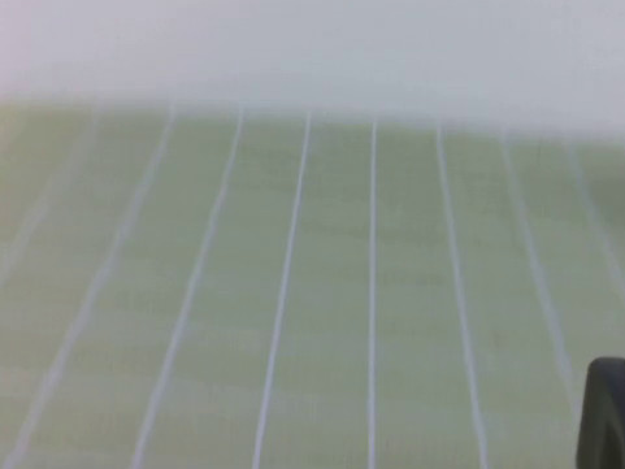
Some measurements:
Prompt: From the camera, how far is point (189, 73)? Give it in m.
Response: 0.585 m

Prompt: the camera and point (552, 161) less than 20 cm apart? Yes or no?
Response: No

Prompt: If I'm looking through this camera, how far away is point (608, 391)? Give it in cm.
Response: 10.0 cm

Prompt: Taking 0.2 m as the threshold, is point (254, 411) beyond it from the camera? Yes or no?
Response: Yes

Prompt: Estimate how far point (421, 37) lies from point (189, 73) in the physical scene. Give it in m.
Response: 0.174 m

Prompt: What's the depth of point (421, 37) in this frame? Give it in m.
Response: 0.569 m

